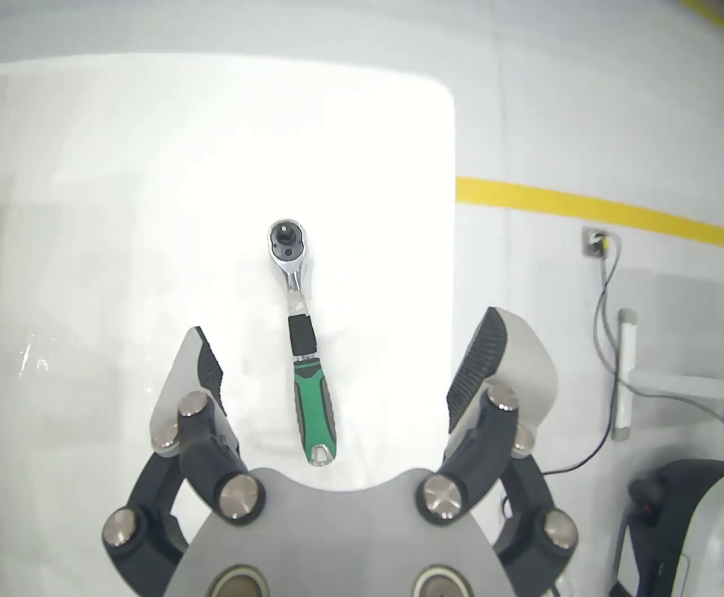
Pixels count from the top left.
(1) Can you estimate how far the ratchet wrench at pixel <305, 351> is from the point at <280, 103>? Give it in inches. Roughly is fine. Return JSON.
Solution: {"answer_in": 9}
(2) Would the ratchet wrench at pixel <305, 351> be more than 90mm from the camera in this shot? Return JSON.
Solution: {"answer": true}
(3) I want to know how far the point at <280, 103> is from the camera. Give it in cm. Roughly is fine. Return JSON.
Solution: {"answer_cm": 24}
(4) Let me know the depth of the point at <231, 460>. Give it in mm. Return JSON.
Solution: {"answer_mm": 69}
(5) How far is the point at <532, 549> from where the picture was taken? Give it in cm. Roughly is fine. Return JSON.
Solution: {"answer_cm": 6}
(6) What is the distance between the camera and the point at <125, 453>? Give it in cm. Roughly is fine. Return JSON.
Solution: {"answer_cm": 22}
